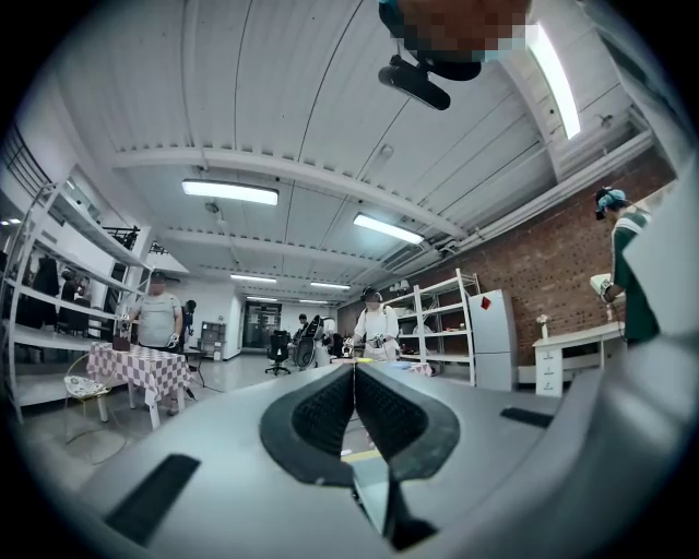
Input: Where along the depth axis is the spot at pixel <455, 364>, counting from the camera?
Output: 2700 millimetres
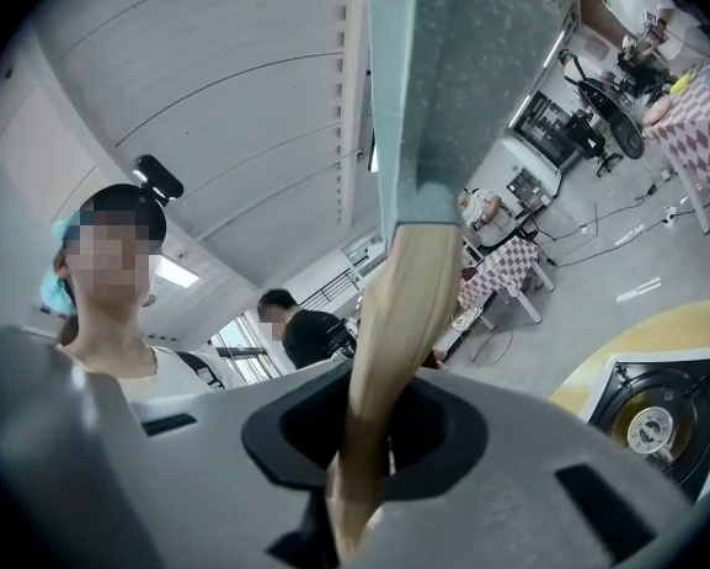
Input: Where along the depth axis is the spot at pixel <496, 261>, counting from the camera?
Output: 1407 millimetres
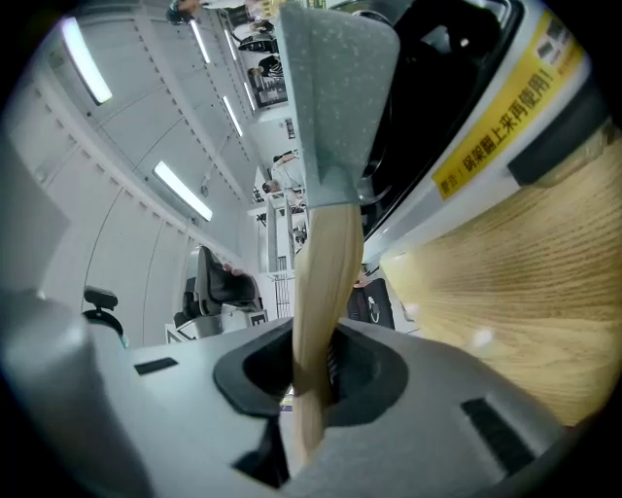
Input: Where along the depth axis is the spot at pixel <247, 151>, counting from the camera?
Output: 4557 millimetres
